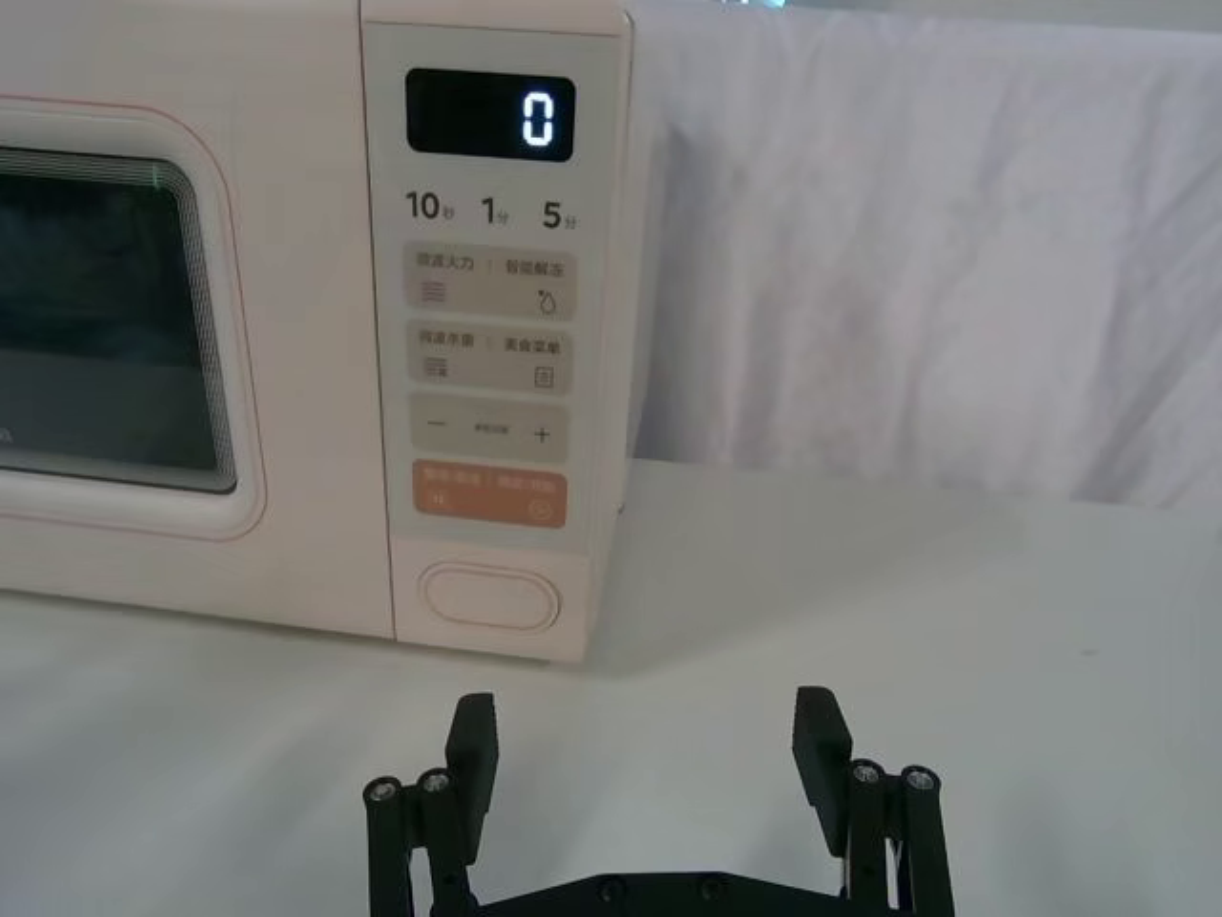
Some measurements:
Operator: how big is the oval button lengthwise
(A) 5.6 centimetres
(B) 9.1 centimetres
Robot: A
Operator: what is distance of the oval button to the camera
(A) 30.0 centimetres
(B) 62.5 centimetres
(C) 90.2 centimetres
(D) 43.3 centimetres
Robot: A
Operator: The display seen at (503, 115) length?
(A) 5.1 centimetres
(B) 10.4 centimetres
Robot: A
